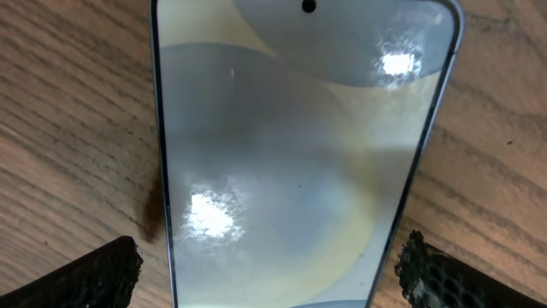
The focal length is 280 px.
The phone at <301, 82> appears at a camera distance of 2.8 inches.
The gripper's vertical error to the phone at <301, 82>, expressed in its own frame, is 2.3 inches up.
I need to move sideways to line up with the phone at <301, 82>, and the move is 0.3 inches to the right.
